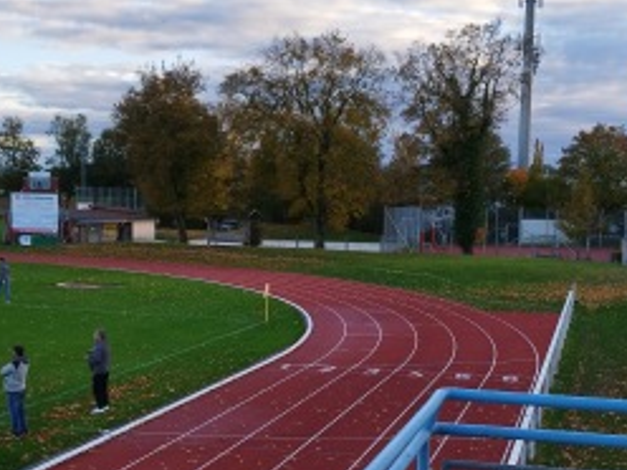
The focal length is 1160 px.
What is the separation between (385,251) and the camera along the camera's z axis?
70319 mm

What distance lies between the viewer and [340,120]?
65767 millimetres

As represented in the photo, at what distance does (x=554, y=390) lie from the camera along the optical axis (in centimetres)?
2080

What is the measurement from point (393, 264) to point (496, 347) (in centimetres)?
2650

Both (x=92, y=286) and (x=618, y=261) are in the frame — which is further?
(x=618, y=261)

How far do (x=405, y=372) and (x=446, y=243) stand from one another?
2165 inches

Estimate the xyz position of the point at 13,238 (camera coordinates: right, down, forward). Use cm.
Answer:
(-1724, 25, 6699)

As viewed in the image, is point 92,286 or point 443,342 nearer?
point 443,342

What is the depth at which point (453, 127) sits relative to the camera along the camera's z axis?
6971cm

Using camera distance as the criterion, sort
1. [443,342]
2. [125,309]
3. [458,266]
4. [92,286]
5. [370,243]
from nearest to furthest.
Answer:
[443,342] → [125,309] → [92,286] → [458,266] → [370,243]

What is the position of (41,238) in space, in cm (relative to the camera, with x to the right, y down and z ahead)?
(-1548, 25, 6630)

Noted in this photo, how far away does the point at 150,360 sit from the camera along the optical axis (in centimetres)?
2581

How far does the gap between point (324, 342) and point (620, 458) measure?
47.8 ft

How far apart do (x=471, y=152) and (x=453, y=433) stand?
64137 mm

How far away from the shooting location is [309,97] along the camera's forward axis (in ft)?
217

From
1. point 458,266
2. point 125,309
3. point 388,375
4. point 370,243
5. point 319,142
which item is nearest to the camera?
point 388,375

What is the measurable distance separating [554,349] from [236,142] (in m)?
46.2

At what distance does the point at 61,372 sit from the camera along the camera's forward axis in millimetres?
23839

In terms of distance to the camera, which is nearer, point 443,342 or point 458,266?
point 443,342

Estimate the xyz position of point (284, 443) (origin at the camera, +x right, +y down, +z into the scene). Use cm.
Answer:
(-44, 319, 1759)

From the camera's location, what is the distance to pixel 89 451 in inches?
662

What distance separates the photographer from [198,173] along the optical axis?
6690 cm

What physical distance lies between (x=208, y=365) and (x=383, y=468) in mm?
21173
